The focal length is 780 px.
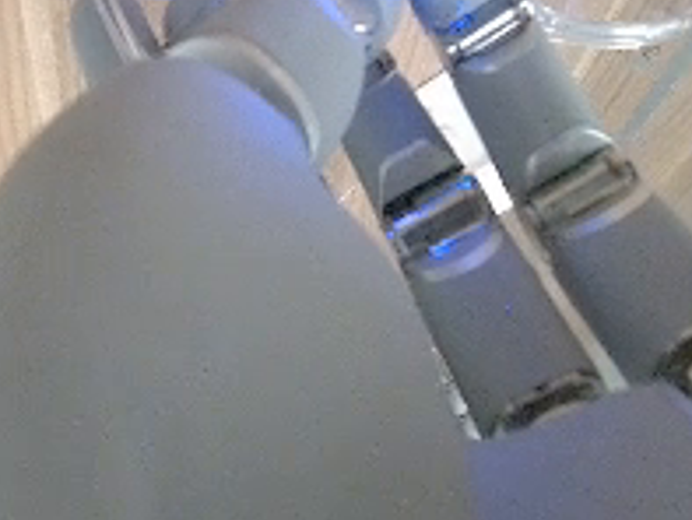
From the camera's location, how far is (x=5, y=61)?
257 mm

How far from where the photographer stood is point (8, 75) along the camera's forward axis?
26.3cm

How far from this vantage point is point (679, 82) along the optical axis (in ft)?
1.66

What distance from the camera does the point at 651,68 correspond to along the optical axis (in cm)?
47.3
